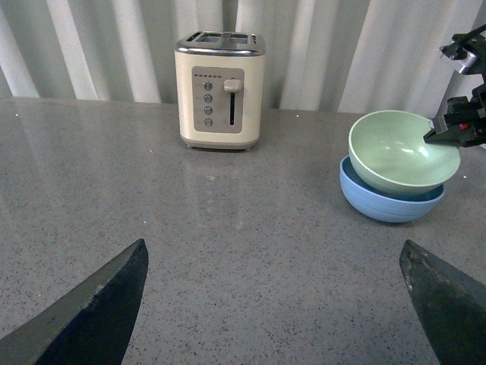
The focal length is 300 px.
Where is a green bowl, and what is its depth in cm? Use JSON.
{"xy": [390, 156], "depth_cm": 44.8}
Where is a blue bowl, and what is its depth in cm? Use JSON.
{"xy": [385, 207], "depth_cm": 36.4}
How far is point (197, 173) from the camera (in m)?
0.50
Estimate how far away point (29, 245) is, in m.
0.35
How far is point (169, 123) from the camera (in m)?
0.70
